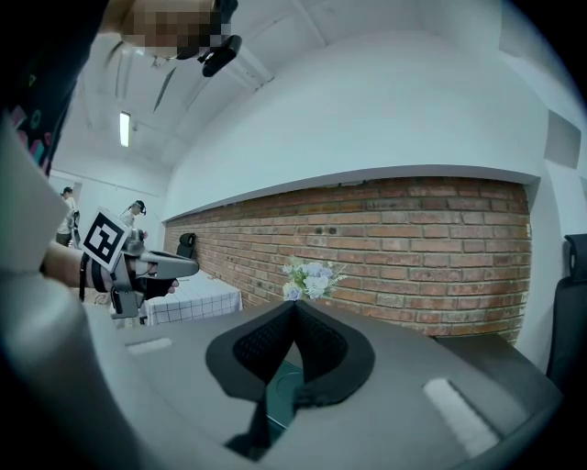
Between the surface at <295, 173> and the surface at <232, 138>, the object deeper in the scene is the surface at <232, 138>.
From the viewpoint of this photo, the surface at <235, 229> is 106 centimetres away.
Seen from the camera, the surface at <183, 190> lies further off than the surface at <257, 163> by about 93 centimetres.
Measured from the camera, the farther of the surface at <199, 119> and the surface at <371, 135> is the surface at <199, 119>.
